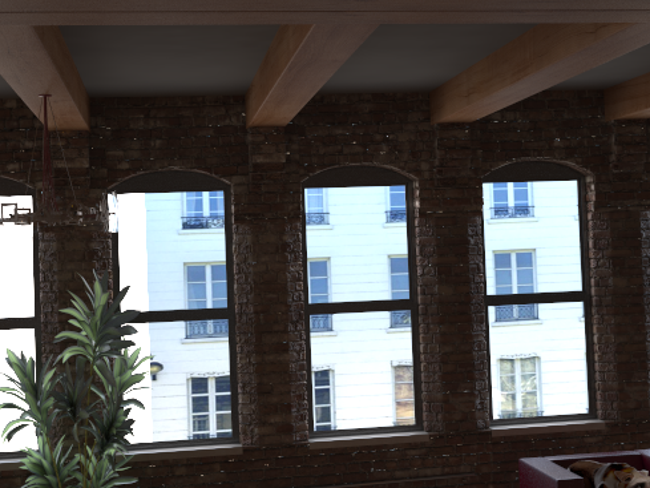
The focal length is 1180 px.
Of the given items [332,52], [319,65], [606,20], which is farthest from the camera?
[319,65]

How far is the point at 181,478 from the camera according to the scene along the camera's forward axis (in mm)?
9069

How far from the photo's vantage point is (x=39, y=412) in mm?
8373

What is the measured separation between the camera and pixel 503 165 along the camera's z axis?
9417 millimetres

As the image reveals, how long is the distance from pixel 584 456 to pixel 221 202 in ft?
11.1

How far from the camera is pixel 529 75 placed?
6791 mm

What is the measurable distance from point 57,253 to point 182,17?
469 centimetres

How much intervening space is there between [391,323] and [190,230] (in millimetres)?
1764

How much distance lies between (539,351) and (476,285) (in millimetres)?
797

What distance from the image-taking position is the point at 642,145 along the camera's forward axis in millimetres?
9382

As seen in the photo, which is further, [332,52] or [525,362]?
[525,362]

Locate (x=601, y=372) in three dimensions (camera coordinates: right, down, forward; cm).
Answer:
(227, 106, 961)

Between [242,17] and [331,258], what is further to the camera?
[331,258]

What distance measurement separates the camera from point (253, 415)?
9170 millimetres

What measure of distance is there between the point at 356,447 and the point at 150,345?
5.87ft

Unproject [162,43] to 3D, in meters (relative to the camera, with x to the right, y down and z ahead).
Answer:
(-0.94, -1.16, 6.81)

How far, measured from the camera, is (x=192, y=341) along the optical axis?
30.4 feet

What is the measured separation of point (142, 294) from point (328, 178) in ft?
5.64

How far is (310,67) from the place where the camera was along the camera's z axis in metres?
6.19

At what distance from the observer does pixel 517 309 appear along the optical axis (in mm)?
9629

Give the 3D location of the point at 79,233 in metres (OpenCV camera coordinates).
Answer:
(-1.50, -0.07, 7.26)

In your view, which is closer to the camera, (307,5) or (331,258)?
(307,5)

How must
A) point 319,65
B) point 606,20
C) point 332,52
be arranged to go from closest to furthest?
1. point 606,20
2. point 332,52
3. point 319,65
